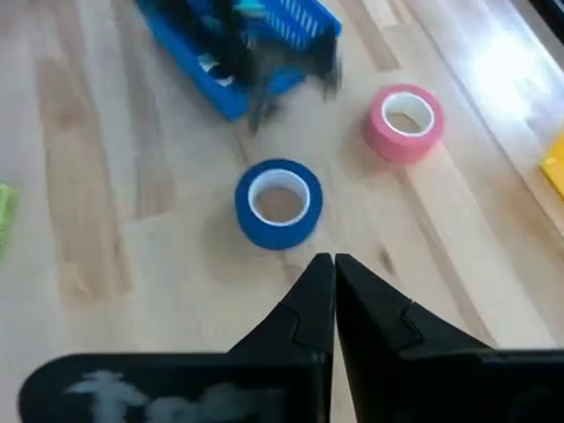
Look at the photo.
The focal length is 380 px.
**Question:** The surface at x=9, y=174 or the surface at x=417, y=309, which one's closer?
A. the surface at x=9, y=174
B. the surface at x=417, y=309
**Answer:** B.

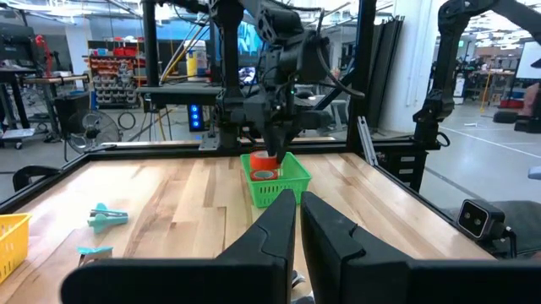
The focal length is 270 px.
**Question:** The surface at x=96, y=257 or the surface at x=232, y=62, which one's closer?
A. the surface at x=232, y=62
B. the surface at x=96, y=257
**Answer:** B.

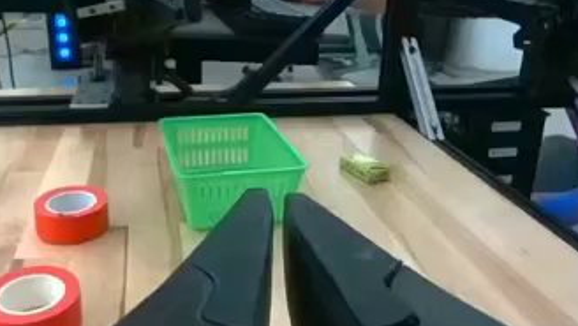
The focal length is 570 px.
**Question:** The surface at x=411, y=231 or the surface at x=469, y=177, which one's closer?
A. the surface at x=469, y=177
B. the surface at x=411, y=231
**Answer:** B.

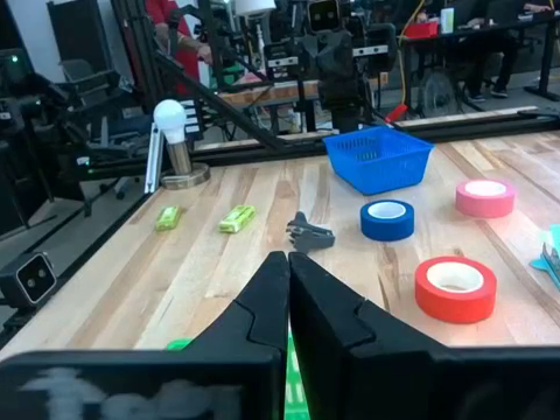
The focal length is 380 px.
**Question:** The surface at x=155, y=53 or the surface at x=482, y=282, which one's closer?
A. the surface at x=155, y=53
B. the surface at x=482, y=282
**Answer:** B.

